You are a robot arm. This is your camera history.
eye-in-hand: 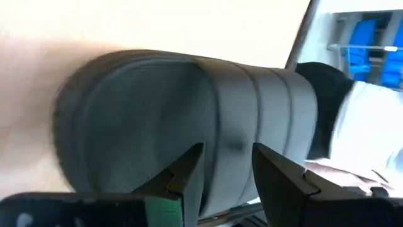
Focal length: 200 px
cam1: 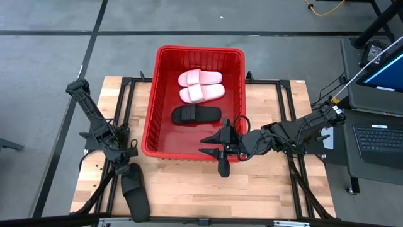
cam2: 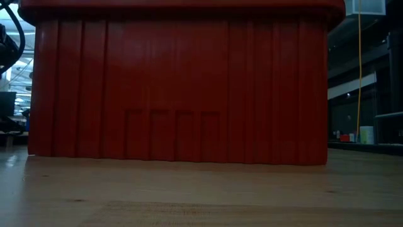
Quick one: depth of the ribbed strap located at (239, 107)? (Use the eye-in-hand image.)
Its depth is about 114 mm.
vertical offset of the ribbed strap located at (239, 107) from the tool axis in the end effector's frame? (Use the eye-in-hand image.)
Around 21 mm up, I think.
